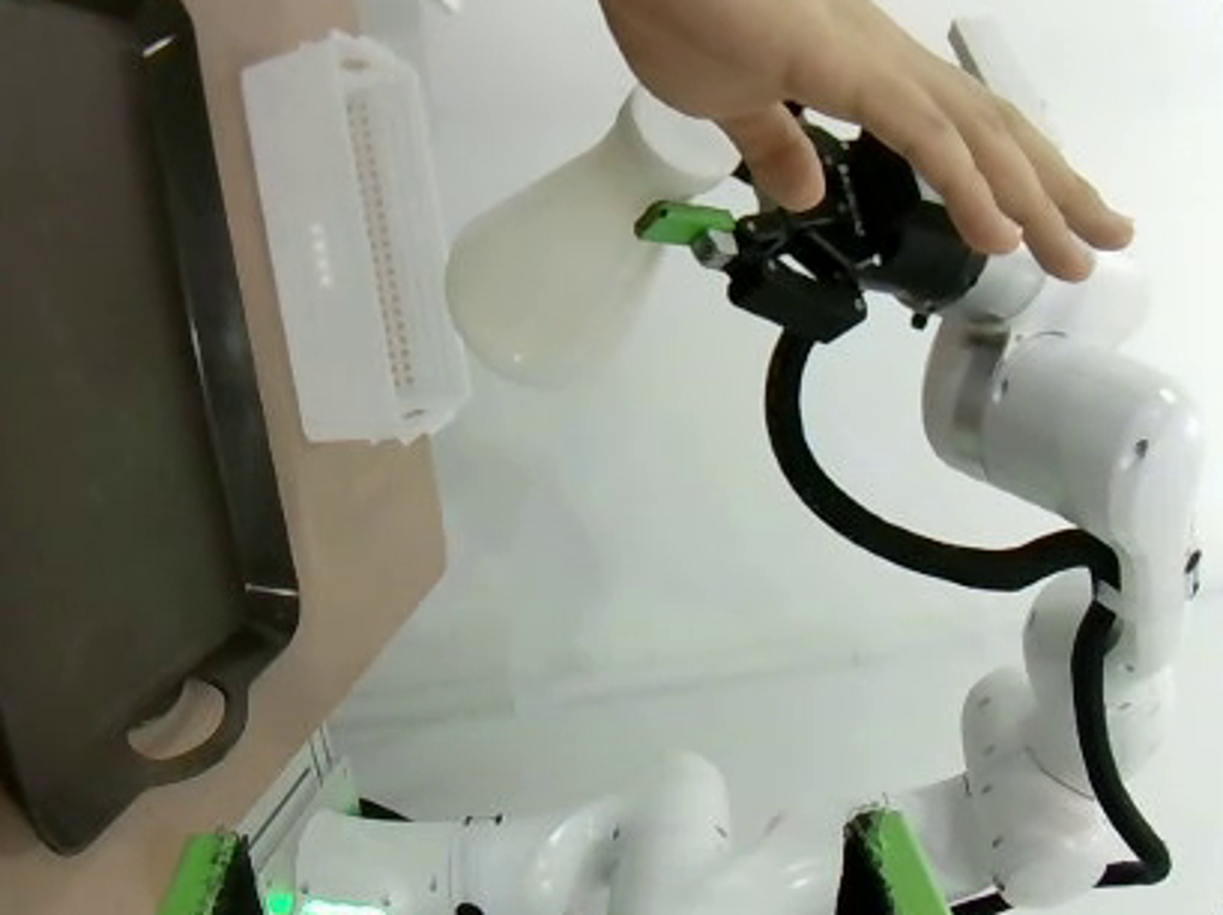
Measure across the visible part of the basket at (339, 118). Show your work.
Actual size: about 27.5 cm
Edge pixels: (323, 42), (390, 437)
Apparent size = sqrt((390 - 323)^2 + (437 - 42)^2) = 401 px
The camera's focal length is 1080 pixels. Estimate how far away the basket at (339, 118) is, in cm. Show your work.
Depth = focal length * actual size / apparent size = 1080 * 27.5 / 401 = 74.1 cm
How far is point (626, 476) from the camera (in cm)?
171.3
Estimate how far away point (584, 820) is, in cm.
97.5
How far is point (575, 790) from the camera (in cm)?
186.0
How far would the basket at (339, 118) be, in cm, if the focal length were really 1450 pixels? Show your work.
Depth = focal length * actual size / apparent size = 1450 * 27.5 / 401 = 99.4 cm
